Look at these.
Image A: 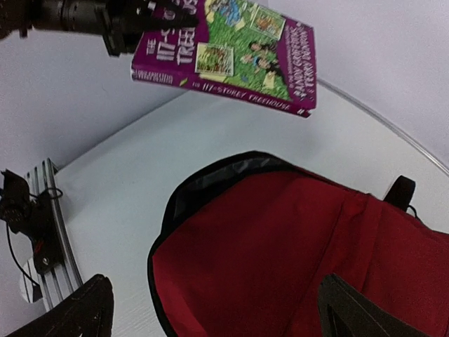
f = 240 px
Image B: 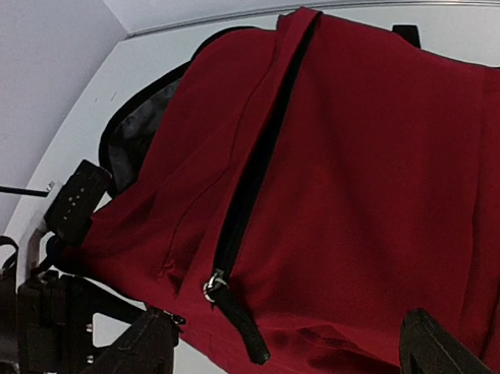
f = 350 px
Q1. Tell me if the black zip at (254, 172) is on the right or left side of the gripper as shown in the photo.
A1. left

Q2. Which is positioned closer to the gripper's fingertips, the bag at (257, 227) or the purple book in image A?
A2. the bag

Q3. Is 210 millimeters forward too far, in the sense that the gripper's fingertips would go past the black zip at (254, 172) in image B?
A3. yes

